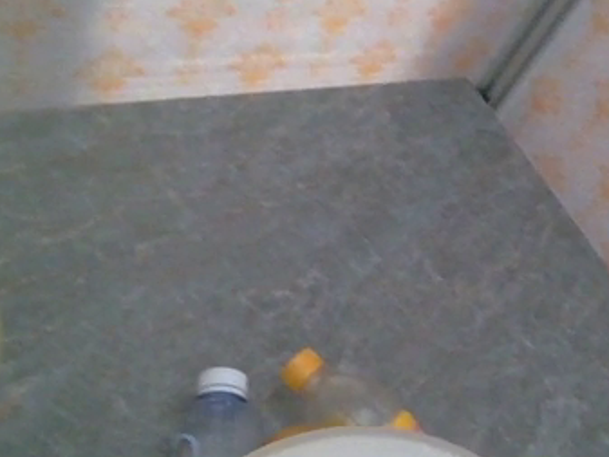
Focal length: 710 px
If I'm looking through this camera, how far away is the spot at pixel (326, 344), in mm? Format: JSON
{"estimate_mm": 563}
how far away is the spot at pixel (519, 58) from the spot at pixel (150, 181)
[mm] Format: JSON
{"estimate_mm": 482}
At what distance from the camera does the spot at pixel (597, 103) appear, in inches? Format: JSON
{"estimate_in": 30.9}
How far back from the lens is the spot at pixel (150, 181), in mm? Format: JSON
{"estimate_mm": 602}
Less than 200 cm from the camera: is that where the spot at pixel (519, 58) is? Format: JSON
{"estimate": true}
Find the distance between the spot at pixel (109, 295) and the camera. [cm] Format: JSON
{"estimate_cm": 52.6}
